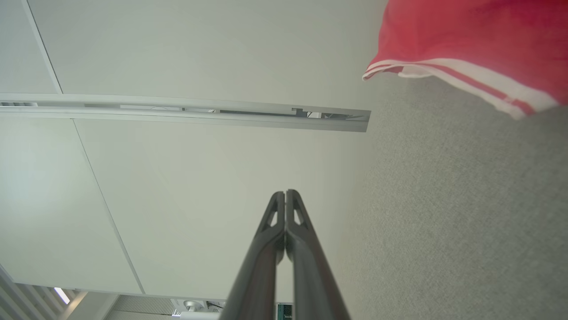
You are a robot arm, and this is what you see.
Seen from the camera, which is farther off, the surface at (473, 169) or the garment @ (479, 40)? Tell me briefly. The surface at (473, 169) is the farther one.
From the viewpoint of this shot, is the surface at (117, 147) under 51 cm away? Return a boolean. False
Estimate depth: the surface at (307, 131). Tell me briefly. Somewhere near 73.2 cm.
